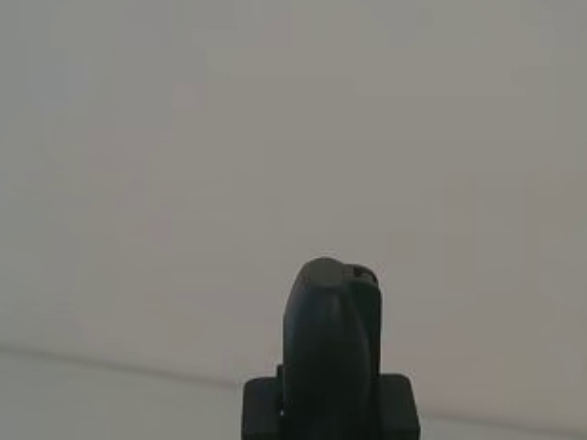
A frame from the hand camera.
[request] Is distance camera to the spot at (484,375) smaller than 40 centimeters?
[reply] No
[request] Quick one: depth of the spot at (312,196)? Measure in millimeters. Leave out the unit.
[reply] 533
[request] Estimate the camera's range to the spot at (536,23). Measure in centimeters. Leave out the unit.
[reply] 45.0
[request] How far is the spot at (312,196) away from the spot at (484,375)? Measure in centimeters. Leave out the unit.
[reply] 18.1
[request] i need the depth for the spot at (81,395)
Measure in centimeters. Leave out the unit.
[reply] 59.0
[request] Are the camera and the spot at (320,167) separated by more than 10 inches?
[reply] Yes
